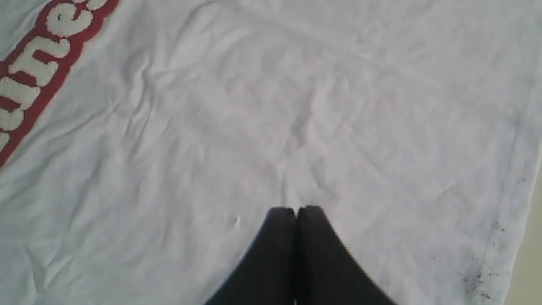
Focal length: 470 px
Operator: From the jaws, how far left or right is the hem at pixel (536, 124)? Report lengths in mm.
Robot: right 190 mm
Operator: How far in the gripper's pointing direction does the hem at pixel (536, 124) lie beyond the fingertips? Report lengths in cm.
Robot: 23.6 cm
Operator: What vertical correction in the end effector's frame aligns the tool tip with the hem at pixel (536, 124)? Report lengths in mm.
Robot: down 64 mm
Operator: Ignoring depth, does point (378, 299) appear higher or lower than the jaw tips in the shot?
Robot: lower
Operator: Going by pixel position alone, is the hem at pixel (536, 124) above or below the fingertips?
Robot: above
